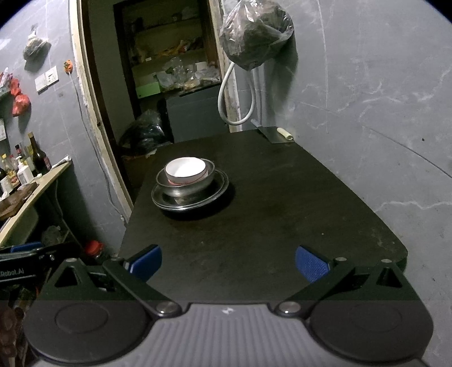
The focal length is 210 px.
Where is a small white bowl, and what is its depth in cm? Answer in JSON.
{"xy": [186, 170], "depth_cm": 42.4}
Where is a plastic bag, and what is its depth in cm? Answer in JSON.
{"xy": [145, 135], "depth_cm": 186.3}
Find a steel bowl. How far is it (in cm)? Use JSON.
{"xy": [171, 190], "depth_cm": 40.7}
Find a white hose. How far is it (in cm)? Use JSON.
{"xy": [220, 100], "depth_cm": 84.9}
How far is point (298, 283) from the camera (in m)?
0.25
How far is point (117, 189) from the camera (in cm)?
112.9
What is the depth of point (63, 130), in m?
0.86
